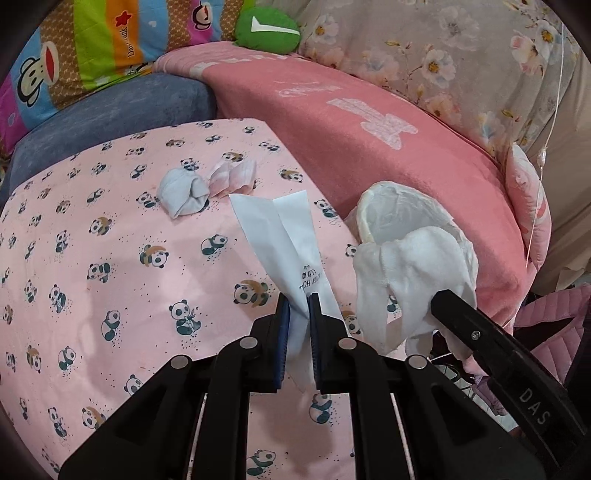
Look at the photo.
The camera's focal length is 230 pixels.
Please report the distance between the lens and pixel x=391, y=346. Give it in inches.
5.5 inches
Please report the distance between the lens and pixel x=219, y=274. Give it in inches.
8.6 inches
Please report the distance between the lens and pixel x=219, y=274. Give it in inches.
8.6 inches
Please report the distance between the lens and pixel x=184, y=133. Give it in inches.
13.6 inches
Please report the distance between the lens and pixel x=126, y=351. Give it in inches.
5.7 inches
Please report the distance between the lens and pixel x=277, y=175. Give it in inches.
13.0 inches
